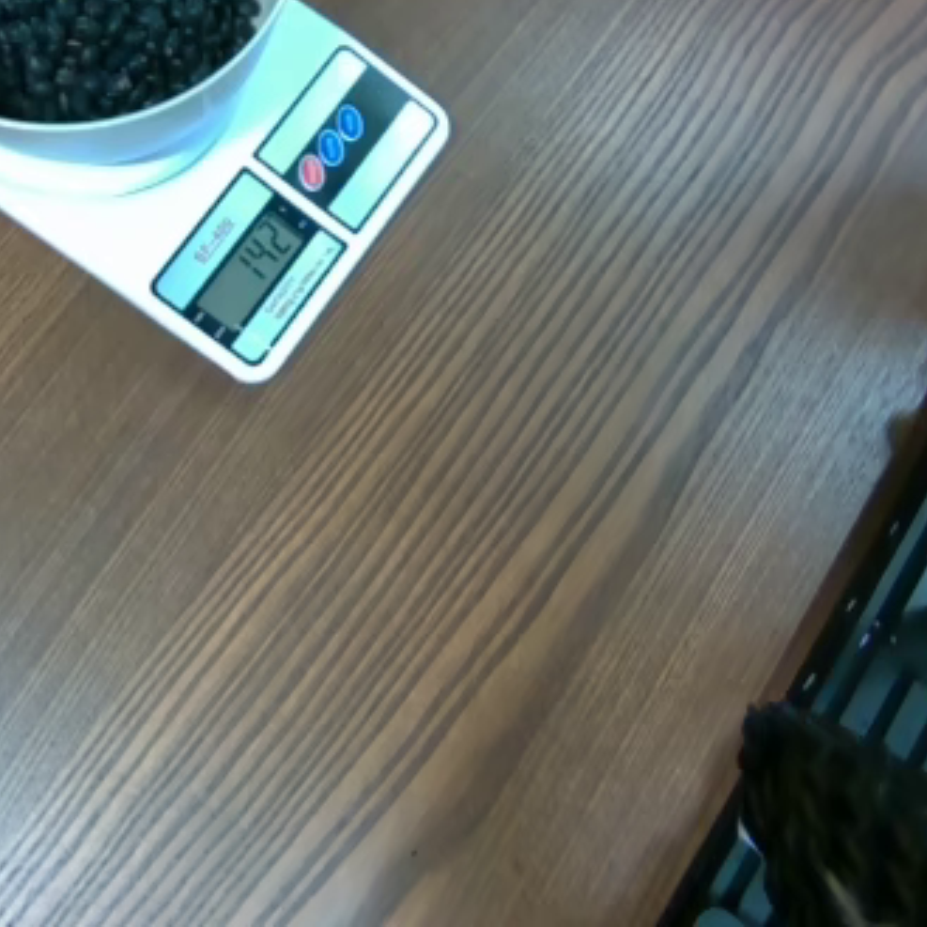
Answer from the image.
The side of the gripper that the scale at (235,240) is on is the left.
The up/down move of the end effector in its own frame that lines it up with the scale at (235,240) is 2.7 centimeters down.
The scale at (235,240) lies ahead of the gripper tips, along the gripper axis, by 30.5 centimeters.
